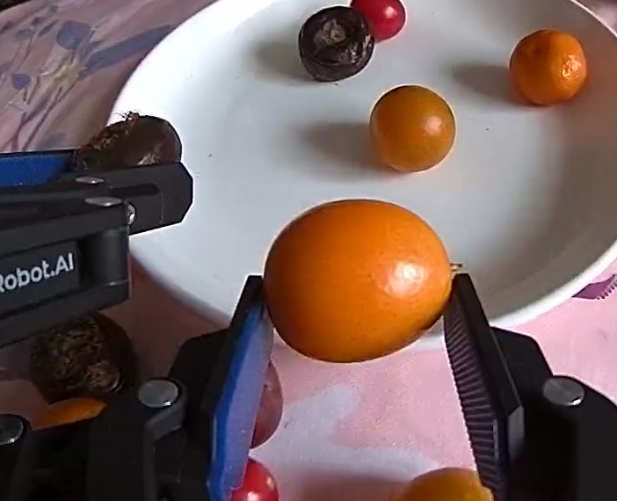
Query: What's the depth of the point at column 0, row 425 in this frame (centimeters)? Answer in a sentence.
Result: From where the picture was taken, the point at column 0, row 425 is about 7.6 cm away.
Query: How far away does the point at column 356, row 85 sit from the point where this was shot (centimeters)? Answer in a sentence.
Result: Measured from the camera, the point at column 356, row 85 is 27.2 cm away.
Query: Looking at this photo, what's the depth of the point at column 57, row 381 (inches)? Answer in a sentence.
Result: The distance between the lens and the point at column 57, row 381 is 7.2 in.
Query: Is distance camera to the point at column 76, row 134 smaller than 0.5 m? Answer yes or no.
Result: yes
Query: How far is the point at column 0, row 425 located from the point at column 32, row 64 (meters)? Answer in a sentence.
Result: The Euclidean distance from the point at column 0, row 425 to the point at column 32, row 64 measures 0.361 m.
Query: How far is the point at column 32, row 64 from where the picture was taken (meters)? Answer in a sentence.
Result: The point at column 32, row 64 is at a depth of 0.356 m.
